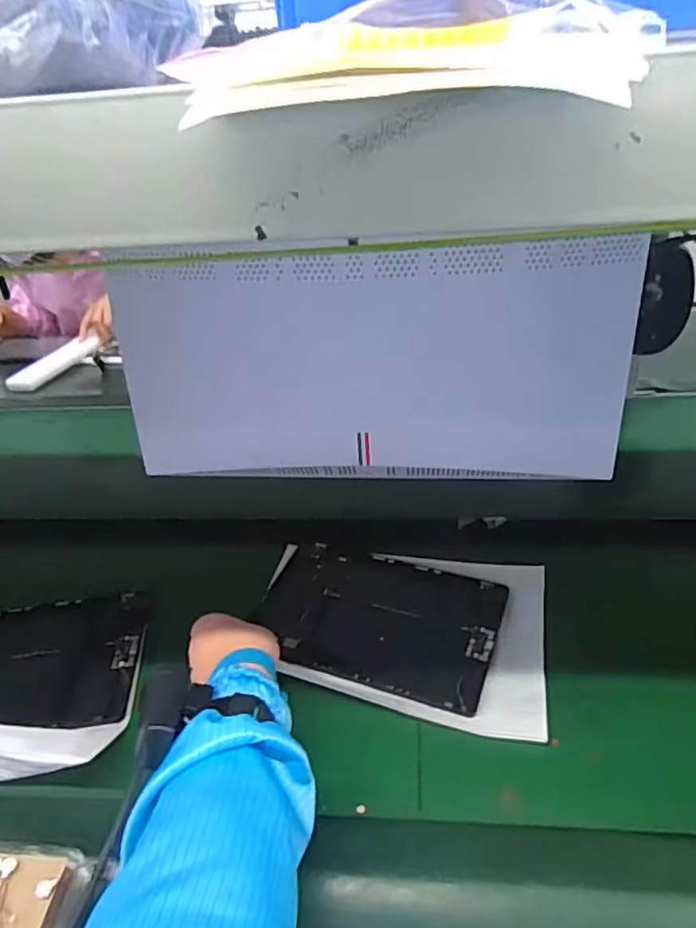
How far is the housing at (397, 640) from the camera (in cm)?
60.8
